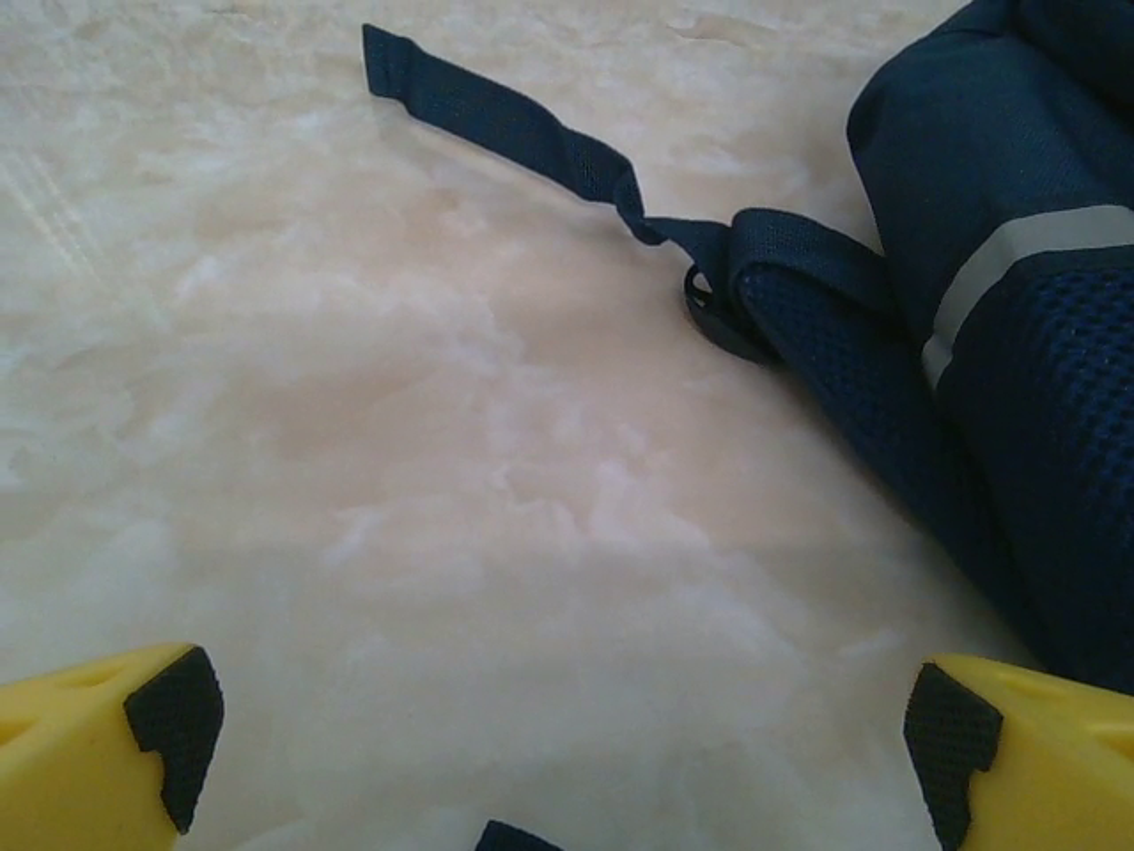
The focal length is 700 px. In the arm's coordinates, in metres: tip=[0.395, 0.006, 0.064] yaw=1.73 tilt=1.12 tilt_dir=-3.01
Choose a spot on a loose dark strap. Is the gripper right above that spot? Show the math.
Loose dark strap: pixel (516, 133)
Spot straight below the gripper: (544, 772)
Error right in the picture: about -0.015 m
Error up in the picture: about 0.196 m
Picture right, in the arm's axes = (cos(yaw), sin(yaw)) = (cos(1.73), sin(1.73)) = (-0.159, 0.987)
Picture up, in the arm's axes = (-sin(yaw), cos(yaw)) = (-0.987, -0.159)
Move = error right * picture right + error up * picture up = -0.015 * (-0.159, 0.987) + 0.196 * (-0.987, -0.159) = (-0.191, -0.046) m
Target = tip + move = (0.395, 0.006) + (-0.191, -0.046) = (0.204, -0.040) m
Distance to move = sqrt((-0.191)^2 + (-0.046)^2) = 0.196 m
Lined up (within 0.02 m)? 0.196 >= 0.02, so no
